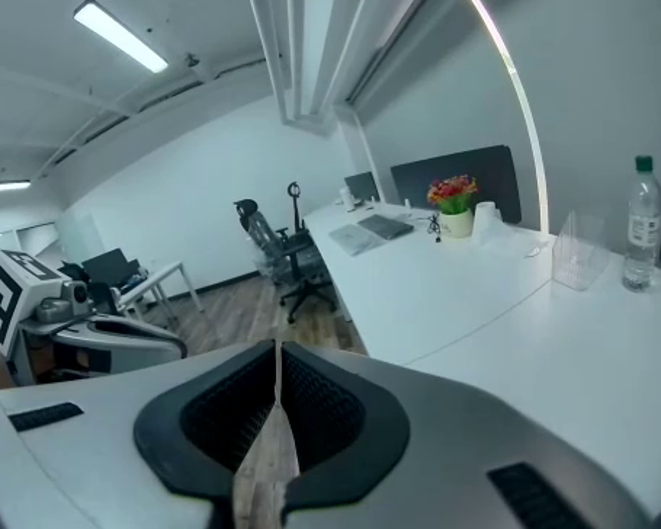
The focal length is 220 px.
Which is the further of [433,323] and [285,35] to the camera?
[285,35]

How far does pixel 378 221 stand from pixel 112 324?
3.731 ft

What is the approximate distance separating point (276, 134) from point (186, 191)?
1.570 m

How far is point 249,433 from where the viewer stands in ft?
0.272

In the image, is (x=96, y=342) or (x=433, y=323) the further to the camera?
(x=433, y=323)

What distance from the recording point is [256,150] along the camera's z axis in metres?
2.657

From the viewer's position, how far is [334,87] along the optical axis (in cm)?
175.4

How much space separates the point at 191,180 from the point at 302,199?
168.3cm

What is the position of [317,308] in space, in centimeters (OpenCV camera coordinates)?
(-11.4, 41.0, 204.5)

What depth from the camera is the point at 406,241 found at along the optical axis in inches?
33.03

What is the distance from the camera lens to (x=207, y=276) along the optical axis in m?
3.105

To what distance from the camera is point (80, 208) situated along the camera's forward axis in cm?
226.1

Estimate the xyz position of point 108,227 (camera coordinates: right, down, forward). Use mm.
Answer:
(-3696, -530, 2498)

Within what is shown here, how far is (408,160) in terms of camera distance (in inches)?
62.23

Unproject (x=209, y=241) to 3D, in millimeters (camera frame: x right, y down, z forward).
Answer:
(-1781, -310, 2935)

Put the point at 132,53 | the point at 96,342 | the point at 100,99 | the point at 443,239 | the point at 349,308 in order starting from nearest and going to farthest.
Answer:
the point at 96,342
the point at 349,308
the point at 443,239
the point at 132,53
the point at 100,99

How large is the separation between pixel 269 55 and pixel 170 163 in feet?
7.848

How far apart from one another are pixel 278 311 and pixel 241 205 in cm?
110.8

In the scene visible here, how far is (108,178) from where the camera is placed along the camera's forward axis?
2264mm

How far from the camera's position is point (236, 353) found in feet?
0.305

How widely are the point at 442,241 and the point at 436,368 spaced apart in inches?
19.63

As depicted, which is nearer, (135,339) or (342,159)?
(135,339)

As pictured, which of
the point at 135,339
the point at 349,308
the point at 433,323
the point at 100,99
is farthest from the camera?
the point at 100,99
